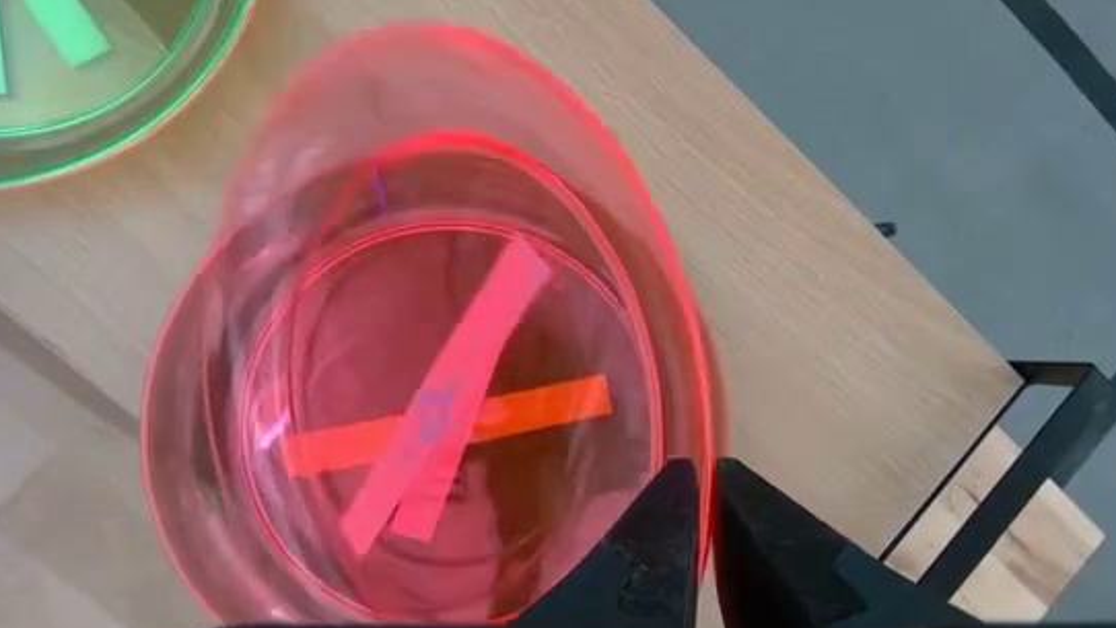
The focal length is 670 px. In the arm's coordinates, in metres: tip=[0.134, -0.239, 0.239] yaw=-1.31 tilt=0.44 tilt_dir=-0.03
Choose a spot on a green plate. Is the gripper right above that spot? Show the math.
Green plate: at (103, 56)
Going straight down, the gripper lands at: (635, 447)
Error right in the picture ≈ -0.153 m
Error up in the picture ≈ 0.111 m
Picture right, in the arm's axes = (cos(yaw), sin(yaw)) = (cos(-1.31), sin(-1.31)) = (0.258, -0.966)
Picture up, in the arm's axes = (-sin(yaw), cos(yaw)) = (0.966, 0.258)
Move = error right × picture right + error up × picture up = -0.153 × (0.258, -0.966) + 0.111 × (0.966, 0.258) = (0.068, 0.176) m
New position = tip + move = (0.134, -0.239) + (0.068, 0.176) = (0.202, -0.063) m
Length of the move = √(0.068² + 0.176²) = 0.189 m
Lined up (within 0.02 m)? 0.189 ≥ 0.02, so no
